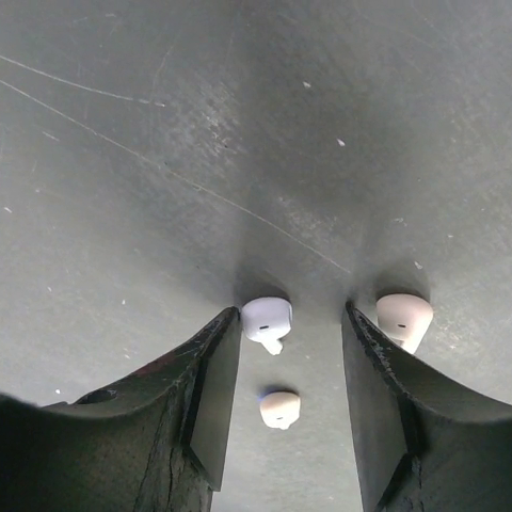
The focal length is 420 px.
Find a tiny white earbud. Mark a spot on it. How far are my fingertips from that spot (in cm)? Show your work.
Where the fingertips would meet: pixel (291, 316), depth ≈ 14.9 cm
Tiny white earbud: pixel (404, 315), depth ≈ 13.1 cm
Forward = object depth - fingertip depth = 13.1 - 14.9 = -1.8 cm
Right of the fingertips ≈ 3.6 cm
Down from the fingertips ≈ -0.3 cm
Distance = sqrt(forward^2 + right^2 + down^2) = sqrt((-1.8)^2 + 3.6^2 + (-0.3)^2) = 4.0 cm
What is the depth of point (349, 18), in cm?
8.6
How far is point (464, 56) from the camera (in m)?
0.089
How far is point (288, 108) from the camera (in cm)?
10.1
